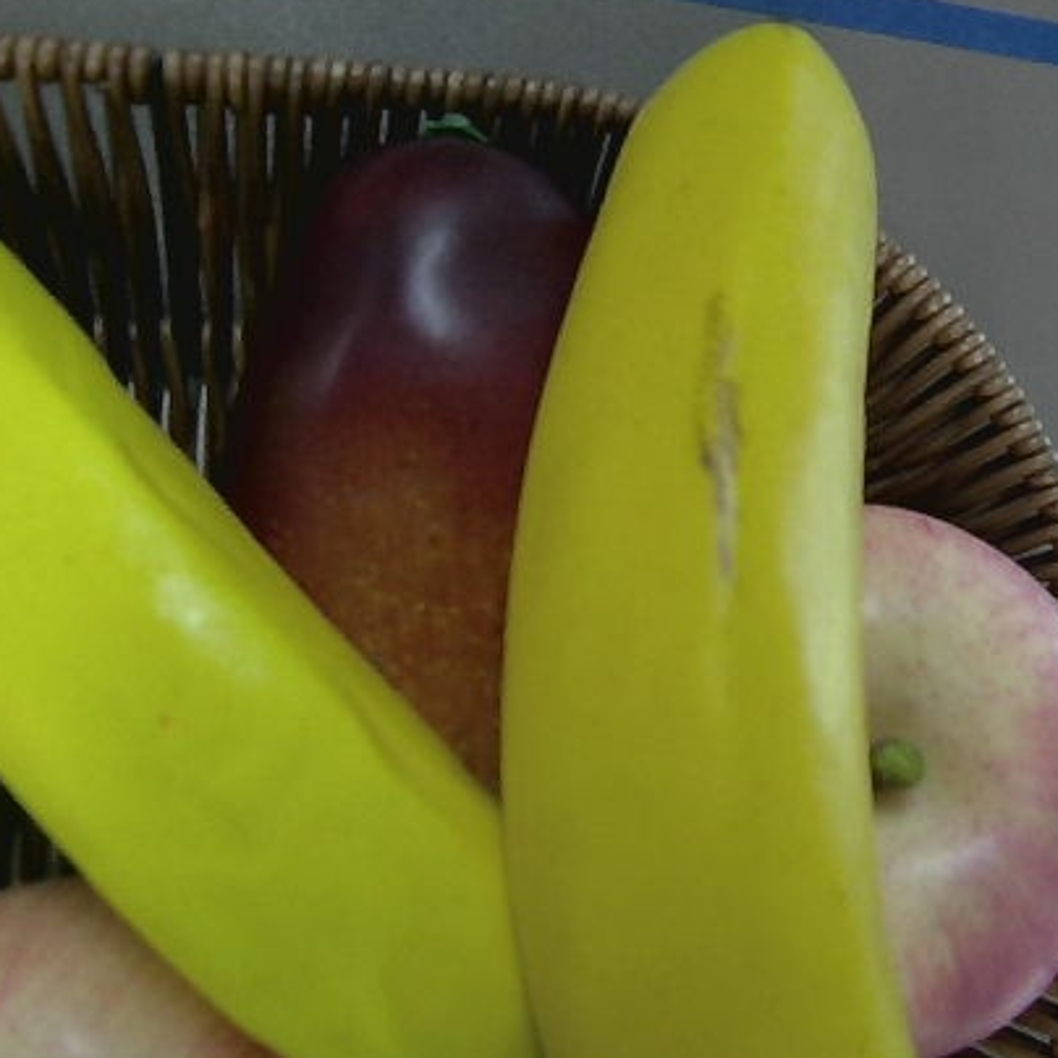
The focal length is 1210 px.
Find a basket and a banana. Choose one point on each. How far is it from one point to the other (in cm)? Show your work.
Basket: at (147, 179), depth ≈ 20.3 cm
Banana: at (684, 737), depth ≈ 12.0 cm
Gap in the image plane ≈ 11.9 cm
Depth gap = 20.3 - 12.0 = 8.3 cm
Distance = √(gap in the image plane² + depth gap²) = √(11.9² + 8.3²) = 14.5 cm
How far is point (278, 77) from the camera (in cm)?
19.3
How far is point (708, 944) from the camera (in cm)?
11.8
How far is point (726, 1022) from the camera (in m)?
0.118
